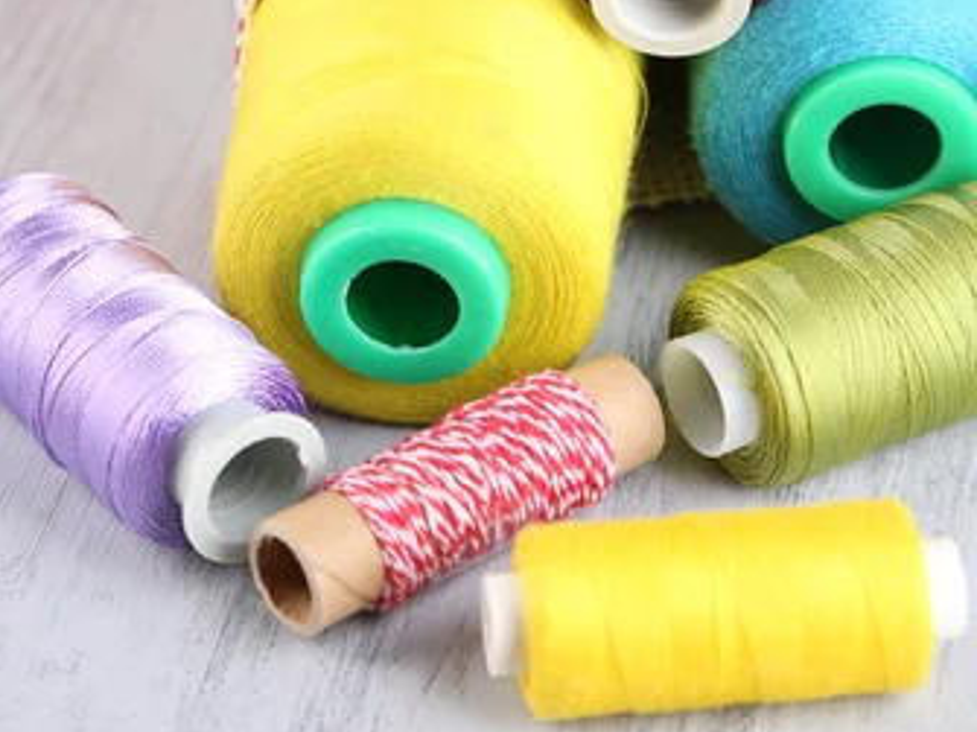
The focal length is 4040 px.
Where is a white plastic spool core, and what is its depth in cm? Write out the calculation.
Location: (517, 608)
Edges: (488, 625), (966, 584)
Size in the image = sqrt((966 - 488)^2 + (625 - 584)^2) = 480 px
Real size ≈ 6.4 cm
Depth = focal length * real size / size in the image = 4040 * 6.4 / 480 = 53.9 cm
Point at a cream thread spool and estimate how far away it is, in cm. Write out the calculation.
Location: (348, 555)
Edges: (261, 593), (654, 392)
Size in the image = sqrt((654 - 261)^2 + (593 - 392)^2) = 441 px
Real size ≈ 6.0 cm
Depth = focal length * real size / size in the image = 4040 * 6.0 / 441 = 55.0 cm
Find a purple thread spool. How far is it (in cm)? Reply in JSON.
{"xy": [118, 366], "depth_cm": 56.2}
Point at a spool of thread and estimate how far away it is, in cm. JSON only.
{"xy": [427, 161], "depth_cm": 56.6}
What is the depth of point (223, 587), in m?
0.56
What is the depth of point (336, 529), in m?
0.55
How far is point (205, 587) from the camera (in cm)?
56.5
